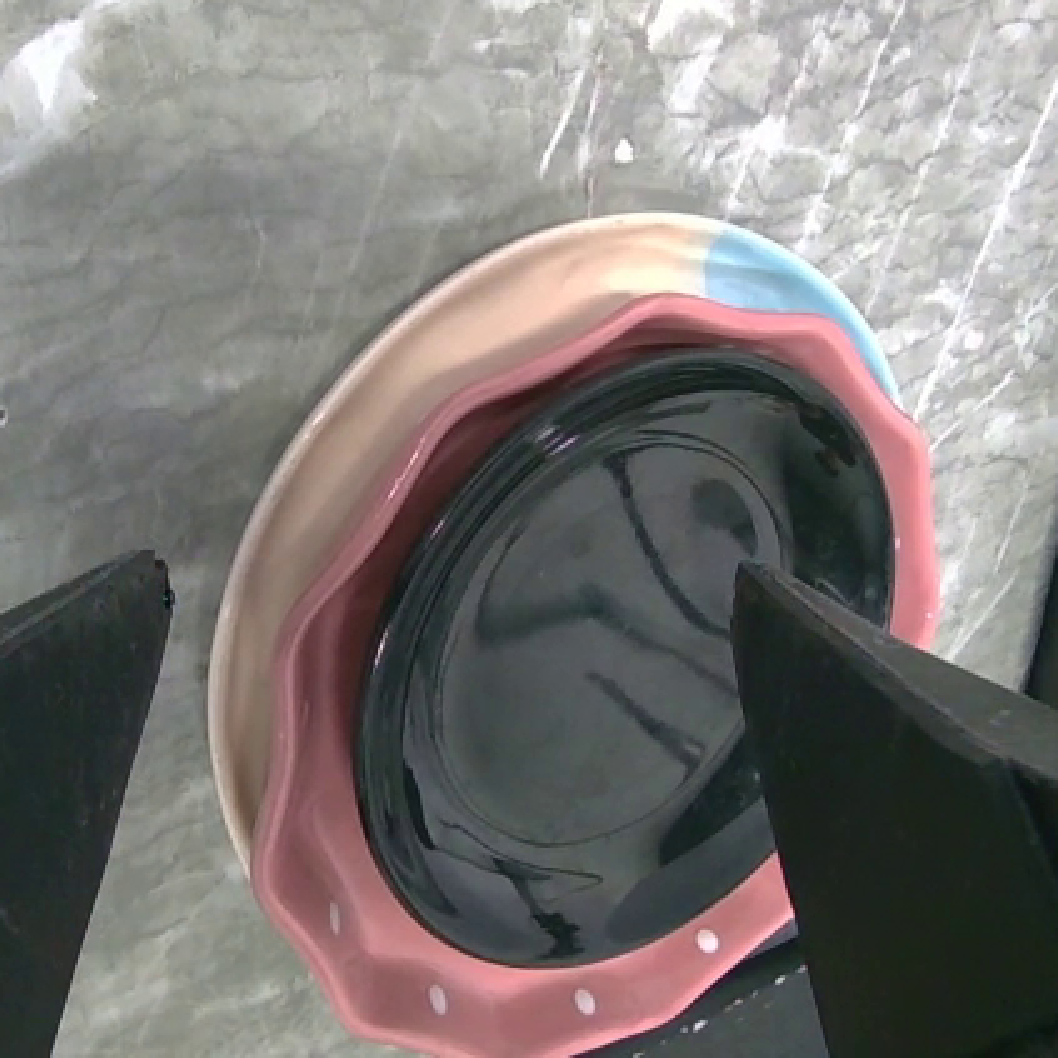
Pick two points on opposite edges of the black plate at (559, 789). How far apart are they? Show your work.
True size ≈ 14.5 cm
Edge pixels: (468, 952), (762, 358)
Apparent size = √((762 − 468)² + (952 − 358)²) = 663 px
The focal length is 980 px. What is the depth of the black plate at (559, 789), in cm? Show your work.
Depth = focal length × true size ÷ apparent size = 980 × 14.5 ÷ 663 = 21.4 cm
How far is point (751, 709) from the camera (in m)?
0.137
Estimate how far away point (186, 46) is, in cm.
17.3
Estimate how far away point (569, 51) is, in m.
0.211
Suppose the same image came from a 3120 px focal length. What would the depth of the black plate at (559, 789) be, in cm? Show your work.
Depth = focal length × true size ÷ apparent size = 3120 × 14.5 ÷ 663 = 68.2 cm
